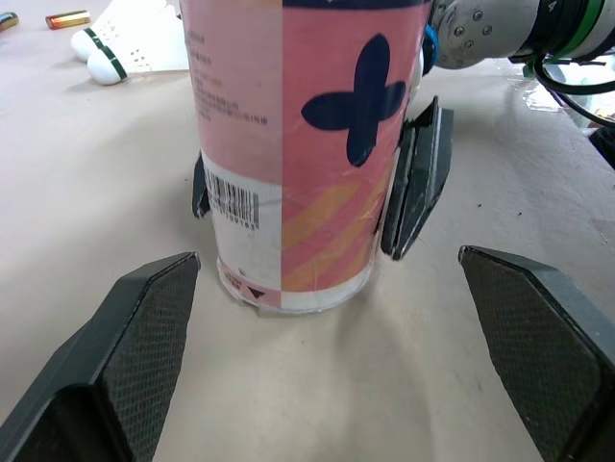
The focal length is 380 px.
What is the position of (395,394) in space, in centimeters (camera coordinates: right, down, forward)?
(2.5, 4.7, 10.8)

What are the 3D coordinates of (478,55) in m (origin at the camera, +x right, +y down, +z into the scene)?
(0.107, -0.110, 0.236)

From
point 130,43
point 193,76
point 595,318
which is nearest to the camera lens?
point 595,318

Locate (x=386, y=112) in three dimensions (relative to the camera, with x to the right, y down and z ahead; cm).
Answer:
(1.9, -2.8, 9.0)

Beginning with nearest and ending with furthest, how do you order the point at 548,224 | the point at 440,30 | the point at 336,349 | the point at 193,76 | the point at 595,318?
the point at 595,318, the point at 193,76, the point at 336,349, the point at 548,224, the point at 440,30

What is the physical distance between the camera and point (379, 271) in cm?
14.5

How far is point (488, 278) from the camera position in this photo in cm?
8.8

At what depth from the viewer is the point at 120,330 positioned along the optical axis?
0.209 feet

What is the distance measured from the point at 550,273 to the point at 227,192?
7.8 centimetres

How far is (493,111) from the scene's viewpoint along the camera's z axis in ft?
0.847

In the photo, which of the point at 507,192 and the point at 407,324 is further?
the point at 507,192

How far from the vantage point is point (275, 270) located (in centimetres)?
11.6

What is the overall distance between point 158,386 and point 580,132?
27.3 centimetres

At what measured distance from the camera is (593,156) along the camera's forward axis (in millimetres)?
211

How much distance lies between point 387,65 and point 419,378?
0.087 meters

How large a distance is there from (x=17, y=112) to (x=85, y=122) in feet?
0.188

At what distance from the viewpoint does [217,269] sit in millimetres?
145

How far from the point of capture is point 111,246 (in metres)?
0.156

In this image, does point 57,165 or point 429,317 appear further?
point 57,165

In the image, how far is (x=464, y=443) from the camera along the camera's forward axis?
0.097 meters

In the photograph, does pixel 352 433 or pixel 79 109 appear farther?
pixel 79 109

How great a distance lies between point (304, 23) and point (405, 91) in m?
0.034

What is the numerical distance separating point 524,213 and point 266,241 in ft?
0.420
